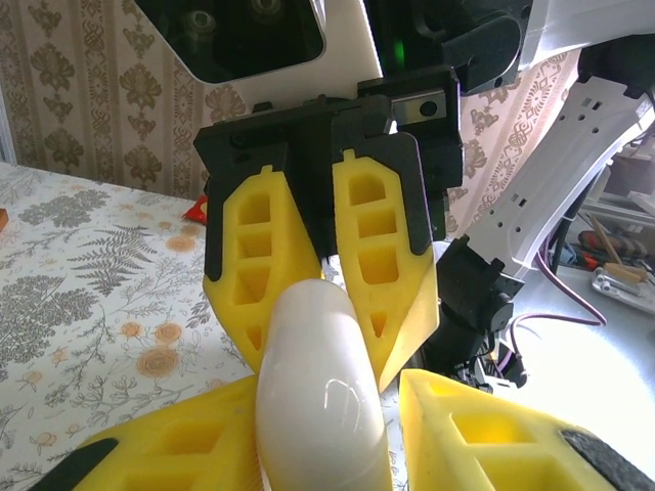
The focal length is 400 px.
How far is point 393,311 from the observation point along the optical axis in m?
0.099

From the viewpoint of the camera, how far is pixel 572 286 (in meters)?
0.714

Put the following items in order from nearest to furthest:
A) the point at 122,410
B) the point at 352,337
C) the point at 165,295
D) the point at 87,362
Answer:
the point at 352,337
the point at 122,410
the point at 87,362
the point at 165,295

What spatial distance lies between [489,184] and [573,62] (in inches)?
8.73

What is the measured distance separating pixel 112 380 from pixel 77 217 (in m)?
0.312

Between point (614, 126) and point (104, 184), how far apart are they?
71.4cm

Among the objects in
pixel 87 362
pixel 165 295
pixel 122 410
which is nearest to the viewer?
pixel 122 410

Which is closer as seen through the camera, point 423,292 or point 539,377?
point 423,292

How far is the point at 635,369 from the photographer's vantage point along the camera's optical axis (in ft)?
1.838

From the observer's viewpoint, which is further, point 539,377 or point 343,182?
point 539,377

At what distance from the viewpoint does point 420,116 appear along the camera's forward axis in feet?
0.464

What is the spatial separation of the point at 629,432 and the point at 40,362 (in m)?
0.638

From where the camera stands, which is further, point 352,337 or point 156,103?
point 156,103

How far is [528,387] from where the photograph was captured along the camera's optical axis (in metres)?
0.486

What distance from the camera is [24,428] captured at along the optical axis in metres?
0.323

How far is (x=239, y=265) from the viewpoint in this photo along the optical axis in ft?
0.368

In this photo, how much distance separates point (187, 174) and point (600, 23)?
0.637 meters

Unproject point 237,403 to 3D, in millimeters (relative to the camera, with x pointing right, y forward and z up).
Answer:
(-18, 75, -30)

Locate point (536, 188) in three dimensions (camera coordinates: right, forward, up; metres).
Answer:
(0.201, 0.386, 0.056)

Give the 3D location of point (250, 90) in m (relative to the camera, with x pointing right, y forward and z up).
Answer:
(-0.029, 0.141, 0.055)

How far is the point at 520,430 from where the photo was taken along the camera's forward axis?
6.5cm

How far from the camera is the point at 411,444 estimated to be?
77mm

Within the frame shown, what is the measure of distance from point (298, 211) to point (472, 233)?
1.111 feet
